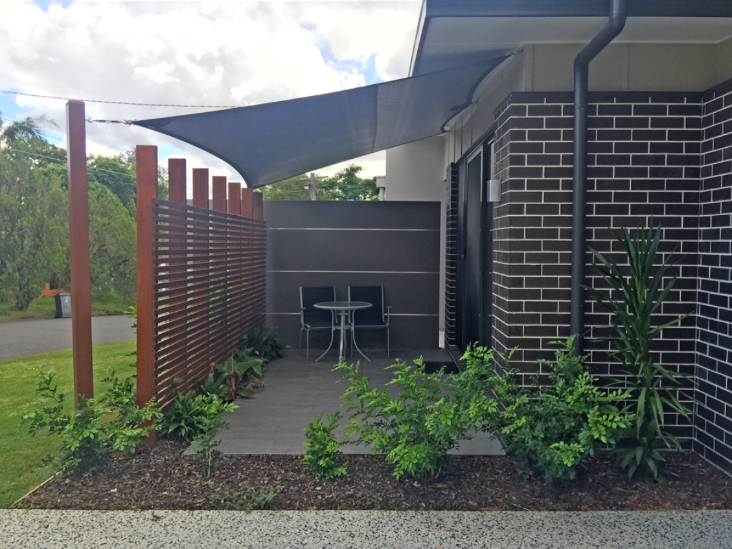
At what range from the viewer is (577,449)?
9.67 feet

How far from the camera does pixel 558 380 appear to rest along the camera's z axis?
333 centimetres

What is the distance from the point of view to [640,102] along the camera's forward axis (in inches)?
151

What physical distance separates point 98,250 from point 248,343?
11.8m

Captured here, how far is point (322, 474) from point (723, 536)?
2034 mm

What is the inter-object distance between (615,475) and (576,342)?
82 cm

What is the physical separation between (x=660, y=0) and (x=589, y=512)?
2.85m

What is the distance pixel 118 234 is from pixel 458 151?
1270 centimetres

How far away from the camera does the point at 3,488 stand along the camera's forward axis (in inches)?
135

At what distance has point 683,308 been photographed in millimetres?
3891

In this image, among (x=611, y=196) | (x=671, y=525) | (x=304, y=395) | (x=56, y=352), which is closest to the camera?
(x=671, y=525)

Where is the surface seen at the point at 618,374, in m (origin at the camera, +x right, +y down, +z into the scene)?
(1.70, 0.68, 3.89)

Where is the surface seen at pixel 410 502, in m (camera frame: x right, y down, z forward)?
(0.24, 1.21, 3.08)

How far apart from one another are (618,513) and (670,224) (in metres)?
1.93

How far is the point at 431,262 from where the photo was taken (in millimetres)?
7891

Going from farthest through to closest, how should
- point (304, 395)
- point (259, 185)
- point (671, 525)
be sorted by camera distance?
point (259, 185) > point (304, 395) > point (671, 525)

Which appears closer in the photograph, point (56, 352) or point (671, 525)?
point (671, 525)

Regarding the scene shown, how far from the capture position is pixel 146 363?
3.69 meters

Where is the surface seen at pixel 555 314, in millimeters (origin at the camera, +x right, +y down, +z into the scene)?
(1276, 271, 3900)

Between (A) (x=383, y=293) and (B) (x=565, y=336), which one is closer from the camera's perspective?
(B) (x=565, y=336)

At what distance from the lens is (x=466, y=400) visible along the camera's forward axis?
10.9 feet

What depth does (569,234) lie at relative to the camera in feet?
12.7
